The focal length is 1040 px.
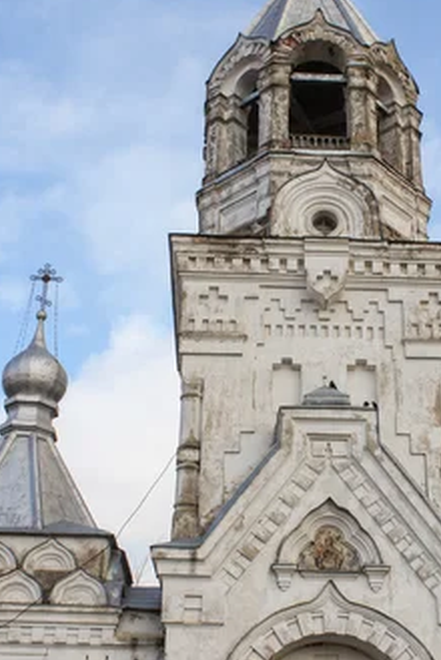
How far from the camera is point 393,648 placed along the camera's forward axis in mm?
13110

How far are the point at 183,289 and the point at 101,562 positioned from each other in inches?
177

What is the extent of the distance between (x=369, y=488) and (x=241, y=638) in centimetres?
263

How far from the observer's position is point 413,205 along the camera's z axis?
18544 millimetres

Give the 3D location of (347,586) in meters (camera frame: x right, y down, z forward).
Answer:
(1.66, 3.35, 13.46)

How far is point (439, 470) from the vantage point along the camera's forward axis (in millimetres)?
15558

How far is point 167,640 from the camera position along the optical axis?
13.2 metres

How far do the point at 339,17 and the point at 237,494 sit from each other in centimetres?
1049

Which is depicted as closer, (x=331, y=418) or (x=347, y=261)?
(x=331, y=418)

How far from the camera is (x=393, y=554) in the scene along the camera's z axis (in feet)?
44.6

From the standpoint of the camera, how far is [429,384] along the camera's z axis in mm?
16185

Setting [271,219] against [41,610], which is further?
[271,219]

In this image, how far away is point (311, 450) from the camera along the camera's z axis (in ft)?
46.4

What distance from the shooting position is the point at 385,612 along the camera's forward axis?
13291mm

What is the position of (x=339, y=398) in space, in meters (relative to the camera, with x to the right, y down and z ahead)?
(1.68, 0.96, 14.59)

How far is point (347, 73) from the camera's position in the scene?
18640 mm

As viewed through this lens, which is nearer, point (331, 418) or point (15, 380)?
point (331, 418)

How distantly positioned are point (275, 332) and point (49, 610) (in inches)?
215

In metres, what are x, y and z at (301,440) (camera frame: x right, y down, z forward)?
(1.11, 1.50, 14.18)

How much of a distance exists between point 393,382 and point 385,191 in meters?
3.69

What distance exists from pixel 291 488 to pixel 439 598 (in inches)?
95.5
